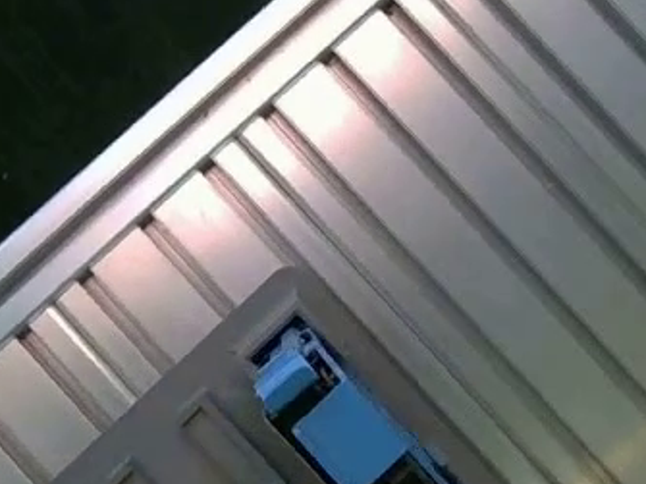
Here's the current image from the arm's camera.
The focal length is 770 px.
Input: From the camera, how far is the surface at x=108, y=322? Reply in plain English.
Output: In this image, the depth of the surface at x=108, y=322 is roughly 36.3 centimeters.
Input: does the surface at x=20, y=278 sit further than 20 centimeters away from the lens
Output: yep
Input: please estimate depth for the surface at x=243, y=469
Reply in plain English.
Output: From the lens, the surface at x=243, y=469 is about 35.1 centimeters away.
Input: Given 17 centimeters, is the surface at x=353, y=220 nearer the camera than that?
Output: nope
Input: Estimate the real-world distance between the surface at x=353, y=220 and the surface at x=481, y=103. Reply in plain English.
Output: A straight line from the surface at x=353, y=220 to the surface at x=481, y=103 would be 8.6 centimeters long.
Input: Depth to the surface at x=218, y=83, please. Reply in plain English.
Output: The estimated depth of the surface at x=218, y=83 from the camera is 37.0 centimeters.
